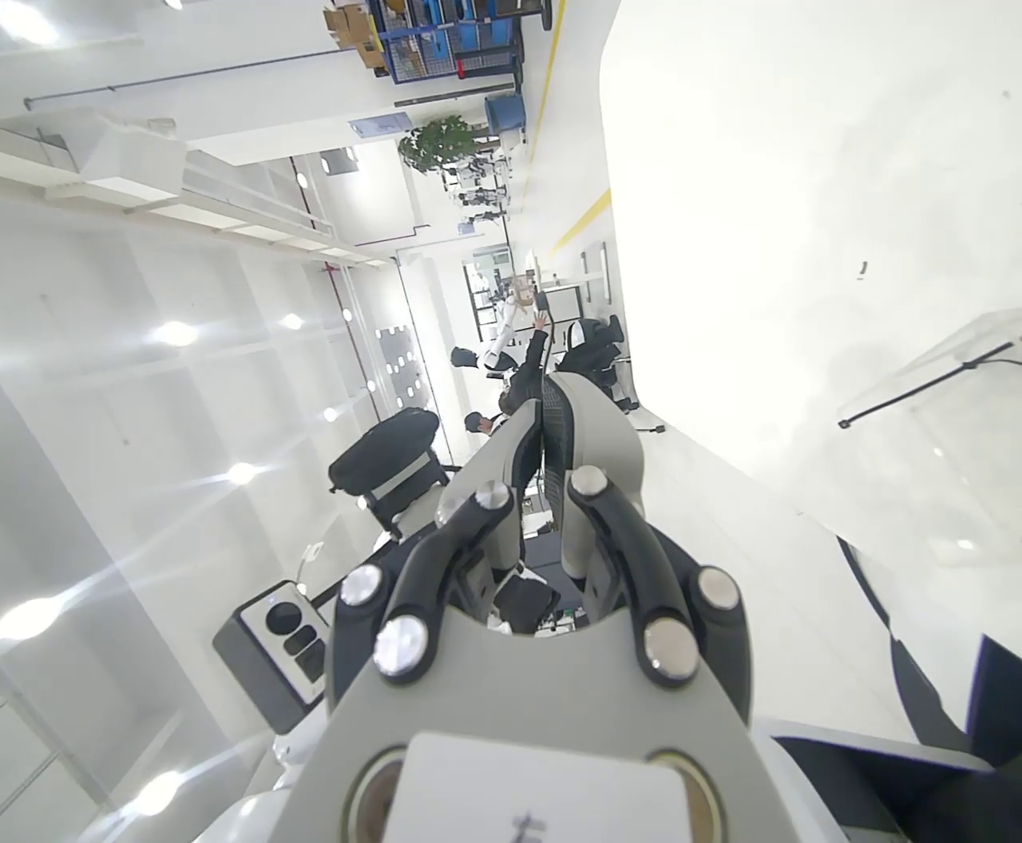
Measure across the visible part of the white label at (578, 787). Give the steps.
True size ≈ 3.5 cm
Endpoints: (398, 787), (683, 787)
Size in pixels = 683 - 398 = 285 px
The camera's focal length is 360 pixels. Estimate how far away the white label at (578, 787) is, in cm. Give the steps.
Depth = focal length × true size / size in pixels = 360 × 3.5 / 285 = 4.4 cm
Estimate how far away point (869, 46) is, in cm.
19.9
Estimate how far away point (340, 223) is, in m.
6.686
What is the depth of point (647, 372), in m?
0.633
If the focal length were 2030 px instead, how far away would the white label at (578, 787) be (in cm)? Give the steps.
Depth = focal length × true size / size in pixels = 2030 × 3.5 / 285 = 24.9 cm
